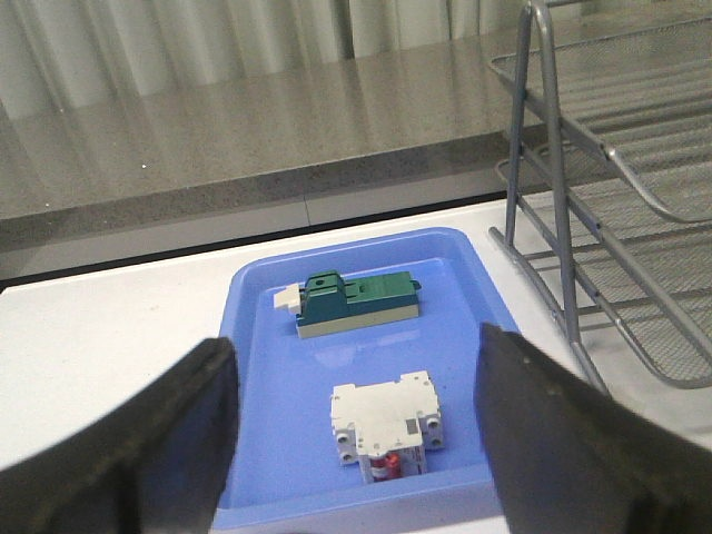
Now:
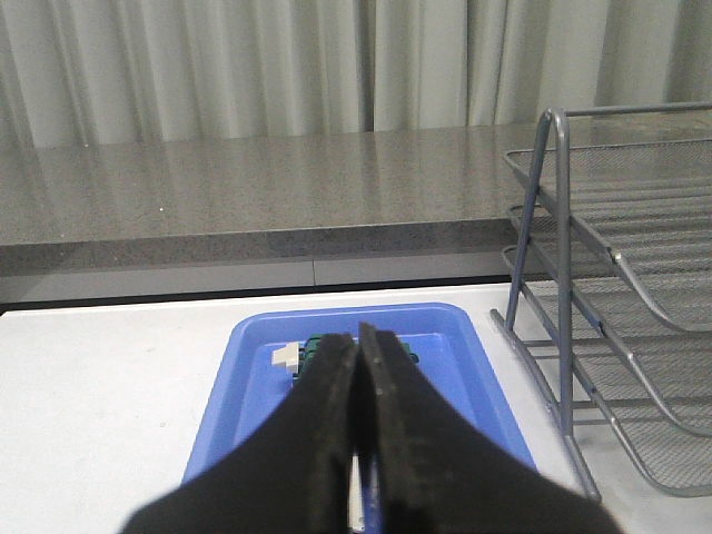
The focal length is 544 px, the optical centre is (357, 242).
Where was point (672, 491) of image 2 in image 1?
[682, 383]
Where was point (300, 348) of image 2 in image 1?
[301, 289]
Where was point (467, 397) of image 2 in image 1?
[472, 316]
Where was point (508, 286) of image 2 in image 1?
[505, 201]
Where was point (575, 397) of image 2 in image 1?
[579, 304]
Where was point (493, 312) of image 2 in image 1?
[492, 230]
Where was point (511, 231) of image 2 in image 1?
[503, 145]
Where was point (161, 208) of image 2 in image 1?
[144, 165]
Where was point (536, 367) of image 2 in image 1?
[539, 279]
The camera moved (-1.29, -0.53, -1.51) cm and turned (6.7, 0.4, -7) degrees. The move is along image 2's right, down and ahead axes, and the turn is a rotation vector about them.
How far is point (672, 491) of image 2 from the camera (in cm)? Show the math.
Match in image 1: (682, 383)
Lens distortion: small
Without the rotation = (682, 383) rotated by (-6.7, -0.4, 7) degrees = (666, 493)
Disparity in x = 666 - 672 = -6 px, too small to triangulate
Estimated depth ≈ 36.2 cm
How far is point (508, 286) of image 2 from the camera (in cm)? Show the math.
Match in image 1: (505, 201)
Lens distortion: small
Without the rotation = (505, 201) rotated by (-6.7, -0.4, 7) degrees = (501, 283)
Disparity in x = 501 - 508 = -7 px, too small to triangulate
Estimated depth ≈ 73.3 cm
